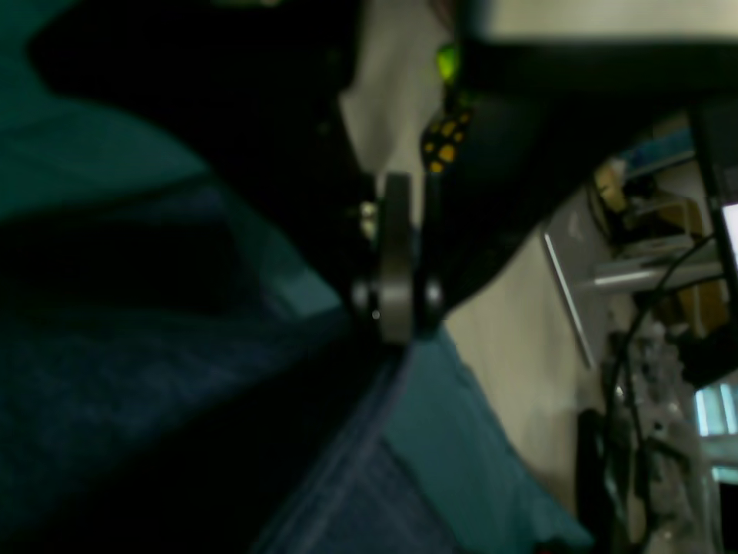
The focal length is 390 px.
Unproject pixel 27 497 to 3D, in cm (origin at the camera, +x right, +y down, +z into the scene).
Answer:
(-10.3, 6.7, 13.3)

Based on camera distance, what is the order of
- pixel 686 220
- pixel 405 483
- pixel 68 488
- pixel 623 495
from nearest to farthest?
pixel 68 488, pixel 405 483, pixel 623 495, pixel 686 220

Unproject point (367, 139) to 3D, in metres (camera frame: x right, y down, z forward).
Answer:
(-0.002, -0.106, 0.305)

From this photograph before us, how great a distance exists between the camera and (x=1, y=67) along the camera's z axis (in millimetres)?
153

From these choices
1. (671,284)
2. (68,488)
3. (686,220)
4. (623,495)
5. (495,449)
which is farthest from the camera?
(686,220)

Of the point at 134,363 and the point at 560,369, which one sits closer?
the point at 134,363

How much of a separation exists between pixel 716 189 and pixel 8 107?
67.9cm

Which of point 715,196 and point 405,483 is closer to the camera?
point 405,483

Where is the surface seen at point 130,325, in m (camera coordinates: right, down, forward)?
(-0.090, 0.018, 0.165)

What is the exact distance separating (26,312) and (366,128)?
23.1 cm

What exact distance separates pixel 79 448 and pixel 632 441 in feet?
1.957

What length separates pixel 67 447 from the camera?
14.4 centimetres

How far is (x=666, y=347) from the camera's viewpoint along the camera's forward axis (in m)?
0.951

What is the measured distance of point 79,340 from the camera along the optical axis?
0.506 feet

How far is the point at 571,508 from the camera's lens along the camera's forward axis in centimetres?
42.9

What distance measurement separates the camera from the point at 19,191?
6.02 inches

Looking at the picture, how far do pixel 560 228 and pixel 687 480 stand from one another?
0.513 metres

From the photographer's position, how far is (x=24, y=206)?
0.153 m

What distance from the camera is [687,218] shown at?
3.062 ft

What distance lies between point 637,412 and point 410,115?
0.533m

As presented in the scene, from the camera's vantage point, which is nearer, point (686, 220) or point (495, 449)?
point (495, 449)

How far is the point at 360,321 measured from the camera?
9.4 centimetres

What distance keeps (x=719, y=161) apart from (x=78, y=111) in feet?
2.253
